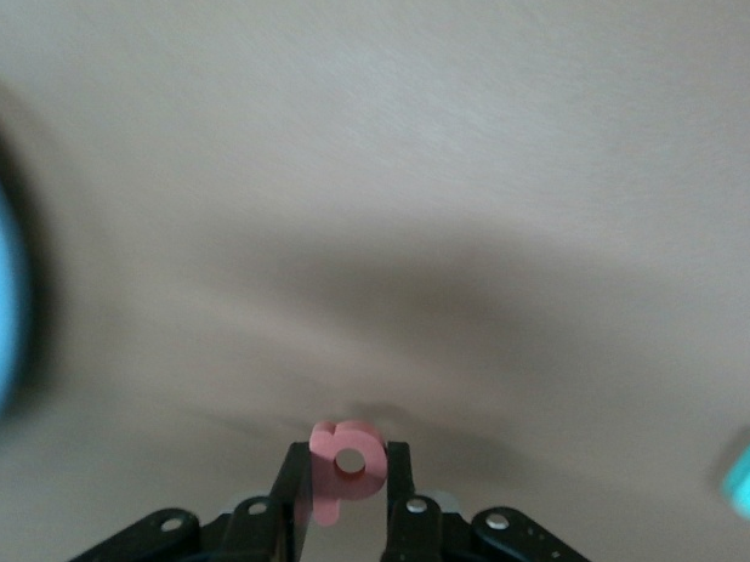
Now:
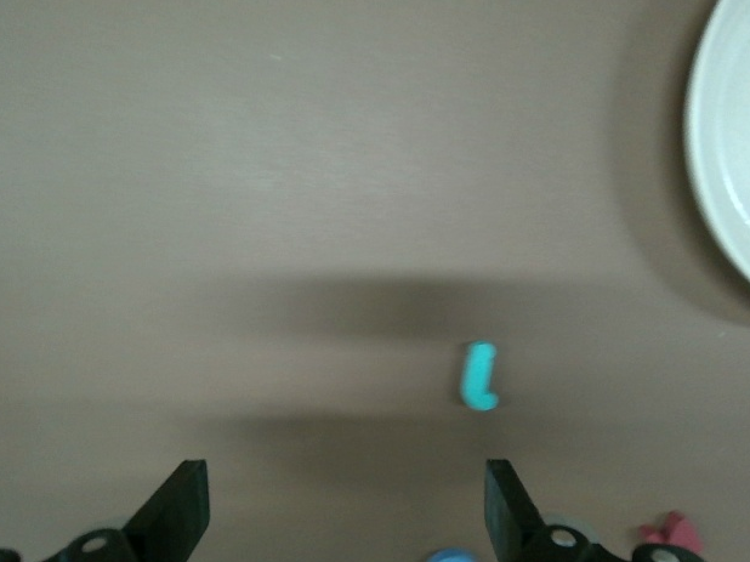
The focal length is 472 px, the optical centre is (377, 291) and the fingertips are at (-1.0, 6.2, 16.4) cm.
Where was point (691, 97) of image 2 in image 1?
out of view
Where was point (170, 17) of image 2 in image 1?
out of view
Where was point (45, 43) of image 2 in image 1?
out of view
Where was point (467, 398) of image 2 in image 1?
[741, 501]
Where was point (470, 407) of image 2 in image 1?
[737, 511]
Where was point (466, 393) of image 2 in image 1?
[741, 494]
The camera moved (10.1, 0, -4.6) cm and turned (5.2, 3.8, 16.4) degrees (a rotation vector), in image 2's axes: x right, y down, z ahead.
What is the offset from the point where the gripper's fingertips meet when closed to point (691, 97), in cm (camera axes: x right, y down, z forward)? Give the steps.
Match in image 1: out of view, so can't triangulate
Estimated depth: about 20.6 cm
Right of the camera: about 13.9 cm
Down from the camera: about -8.6 cm
Offset = (right, down, depth) - fingertips = (13.9, -8.6, 20.6) - (-1.0, 6.2, 16.4) = (14.9, -14.8, 4.2) cm
Is that point where the fingertips would close? no
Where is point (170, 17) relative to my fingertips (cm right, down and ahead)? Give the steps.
Match in image 1: out of view, so can't triangulate
Estimated depth: about 20.8 cm
Right of the camera = (x - centre x) * depth / focal length = (170 - 377) * 20.8 / 472 = -9.1 cm
Down from the camera = (y - centre y) * depth / focal length = (17 - 291) * 20.8 / 472 = -12.1 cm
Offset = (right, down, depth) - fingertips = (-9.1, -12.1, 20.8) - (-1.0, 6.2, 16.4) = (-8.1, -18.3, 4.4) cm
Is that point where the fingertips would close? no
